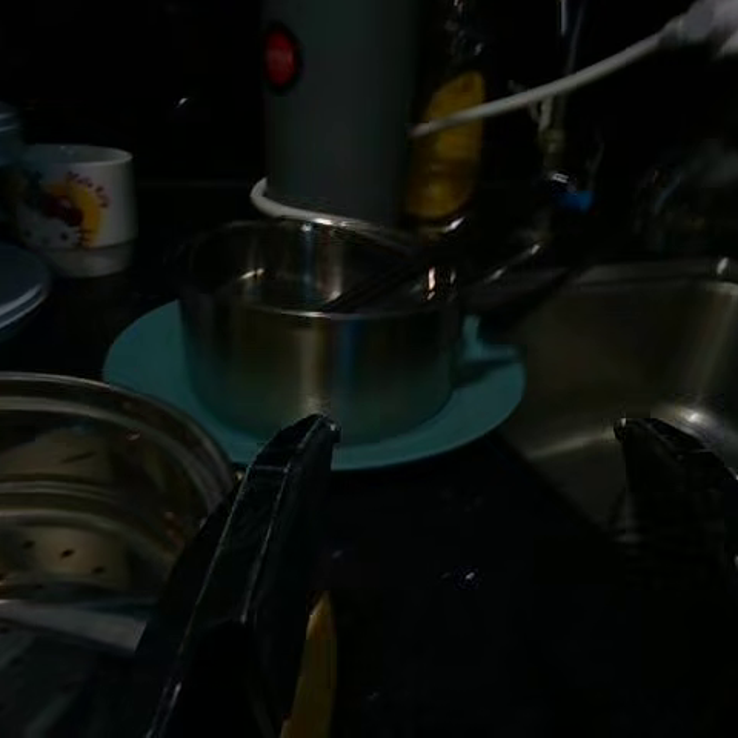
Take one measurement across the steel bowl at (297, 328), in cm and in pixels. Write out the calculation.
Real span ≈ 13.0 cm
Endpoints: (183, 321), (455, 340)
Span in pixels = √((455 − 183)² + (340 − 321)²) = 273 px
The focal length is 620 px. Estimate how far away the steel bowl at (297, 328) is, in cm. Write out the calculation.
Depth = focal length × real span / span in pixels = 620 × 13.0 / 273 = 29.5 cm
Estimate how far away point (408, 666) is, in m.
0.194
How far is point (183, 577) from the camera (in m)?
0.072
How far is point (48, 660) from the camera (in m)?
0.166
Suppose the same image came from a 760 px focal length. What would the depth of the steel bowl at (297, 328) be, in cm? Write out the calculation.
Depth = focal length × real span / span in pixels = 760 × 13.0 / 273 = 36.2 cm
